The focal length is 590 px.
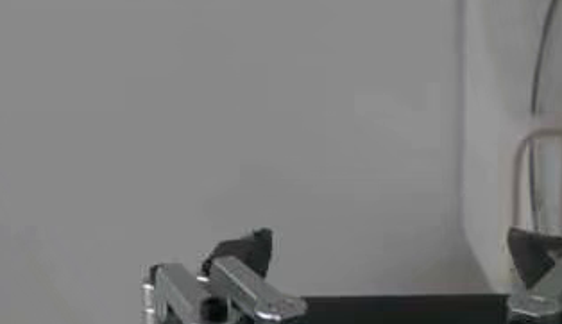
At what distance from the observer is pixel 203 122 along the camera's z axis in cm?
66.1

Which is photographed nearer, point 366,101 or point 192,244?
point 366,101

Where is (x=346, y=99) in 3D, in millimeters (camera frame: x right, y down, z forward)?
(73, -69, 642)

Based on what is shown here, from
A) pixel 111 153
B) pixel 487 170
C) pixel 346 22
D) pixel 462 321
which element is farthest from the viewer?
pixel 111 153

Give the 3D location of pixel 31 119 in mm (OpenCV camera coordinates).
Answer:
(-266, -48, 673)

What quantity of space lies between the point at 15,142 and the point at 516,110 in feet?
1.736

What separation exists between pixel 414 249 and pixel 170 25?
37.2 cm

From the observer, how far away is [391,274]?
0.701 meters

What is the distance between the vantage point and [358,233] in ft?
2.259

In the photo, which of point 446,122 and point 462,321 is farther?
point 446,122

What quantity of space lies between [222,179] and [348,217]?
149 mm

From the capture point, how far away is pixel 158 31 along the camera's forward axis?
2.077ft

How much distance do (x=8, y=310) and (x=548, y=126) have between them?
0.647 meters

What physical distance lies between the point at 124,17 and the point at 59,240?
0.267 metres

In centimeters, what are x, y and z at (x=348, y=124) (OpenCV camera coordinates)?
(7.6, -4.2, 65.0)

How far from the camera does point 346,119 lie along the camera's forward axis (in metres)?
0.649

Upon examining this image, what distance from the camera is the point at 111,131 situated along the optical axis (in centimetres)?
67.1

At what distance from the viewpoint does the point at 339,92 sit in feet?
2.100

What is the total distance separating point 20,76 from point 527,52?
1.702ft

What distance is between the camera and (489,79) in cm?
51.2

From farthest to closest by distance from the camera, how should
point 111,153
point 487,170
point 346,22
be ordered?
point 111,153 → point 346,22 → point 487,170

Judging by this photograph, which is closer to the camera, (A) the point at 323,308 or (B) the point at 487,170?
(A) the point at 323,308

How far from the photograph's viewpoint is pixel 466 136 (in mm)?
625
